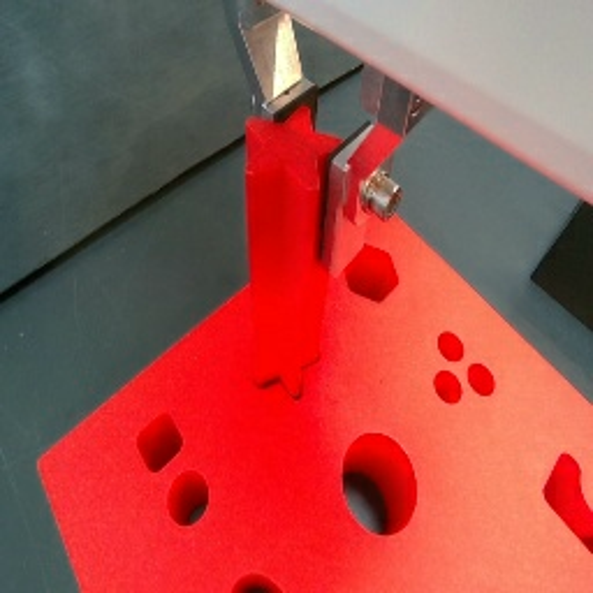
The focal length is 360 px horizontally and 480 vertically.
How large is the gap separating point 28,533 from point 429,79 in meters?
0.243

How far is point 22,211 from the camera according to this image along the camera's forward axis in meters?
0.253

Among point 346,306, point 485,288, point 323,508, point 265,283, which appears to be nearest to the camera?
point 265,283

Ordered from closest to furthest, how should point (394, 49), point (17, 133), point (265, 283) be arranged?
1. point (394, 49)
2. point (265, 283)
3. point (17, 133)

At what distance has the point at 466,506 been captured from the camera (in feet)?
0.541

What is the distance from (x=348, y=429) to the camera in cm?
17.8

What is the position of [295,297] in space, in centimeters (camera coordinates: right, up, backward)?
(0.2, 0.0, -14.0)

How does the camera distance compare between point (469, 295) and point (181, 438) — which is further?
point (469, 295)

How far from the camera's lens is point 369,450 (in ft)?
0.623

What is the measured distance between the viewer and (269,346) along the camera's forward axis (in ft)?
0.542

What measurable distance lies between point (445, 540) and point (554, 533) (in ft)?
0.166

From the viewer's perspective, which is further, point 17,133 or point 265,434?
point 17,133

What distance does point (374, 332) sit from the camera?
204mm

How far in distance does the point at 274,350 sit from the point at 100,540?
0.094 metres

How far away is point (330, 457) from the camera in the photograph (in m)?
0.171

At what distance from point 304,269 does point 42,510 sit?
18.4 cm

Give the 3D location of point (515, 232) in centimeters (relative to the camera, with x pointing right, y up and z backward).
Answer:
(19.9, 4.4, -31.7)

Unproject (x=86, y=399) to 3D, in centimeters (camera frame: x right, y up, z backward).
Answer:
(-12.8, -4.8, -22.7)

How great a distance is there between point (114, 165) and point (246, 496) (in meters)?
0.222

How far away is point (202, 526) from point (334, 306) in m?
0.109

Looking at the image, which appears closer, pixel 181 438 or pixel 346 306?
pixel 181 438

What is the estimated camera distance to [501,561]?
0.510ft

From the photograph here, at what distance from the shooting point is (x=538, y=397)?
19.1 centimetres
